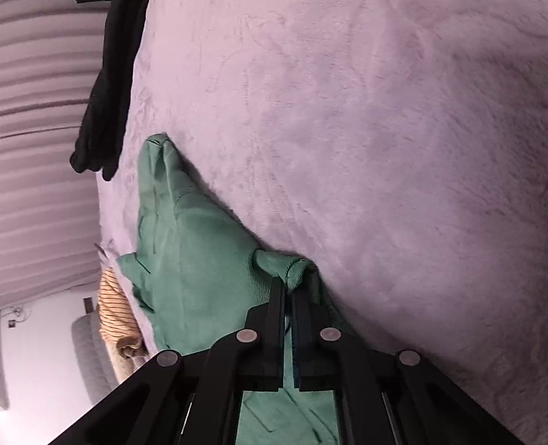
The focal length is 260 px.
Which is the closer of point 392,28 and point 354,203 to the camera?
point 392,28

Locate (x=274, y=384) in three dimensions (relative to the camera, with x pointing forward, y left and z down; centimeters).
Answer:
(6.5, 0.0, 4.8)

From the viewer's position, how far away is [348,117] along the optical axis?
2.60 inches

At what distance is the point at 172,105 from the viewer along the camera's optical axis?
182 millimetres

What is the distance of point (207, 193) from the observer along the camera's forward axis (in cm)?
16.5

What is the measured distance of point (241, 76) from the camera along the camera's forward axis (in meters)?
0.101

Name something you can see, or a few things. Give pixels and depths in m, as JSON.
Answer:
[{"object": "jacket", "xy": [200, 261], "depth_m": 0.152}]

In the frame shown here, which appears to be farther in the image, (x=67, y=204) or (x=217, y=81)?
(x=67, y=204)

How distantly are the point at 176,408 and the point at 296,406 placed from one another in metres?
0.105

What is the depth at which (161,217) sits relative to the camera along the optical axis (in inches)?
8.83

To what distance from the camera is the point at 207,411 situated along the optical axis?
0.152 feet

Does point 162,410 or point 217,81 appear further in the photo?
point 217,81

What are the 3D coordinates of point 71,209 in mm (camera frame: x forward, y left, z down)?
(1430, 1461, -89)

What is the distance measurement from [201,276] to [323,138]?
0.119 metres

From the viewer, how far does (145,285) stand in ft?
1.082

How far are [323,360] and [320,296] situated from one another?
0.101ft

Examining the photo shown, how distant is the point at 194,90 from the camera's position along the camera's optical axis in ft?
0.471

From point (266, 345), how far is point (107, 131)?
1.504ft
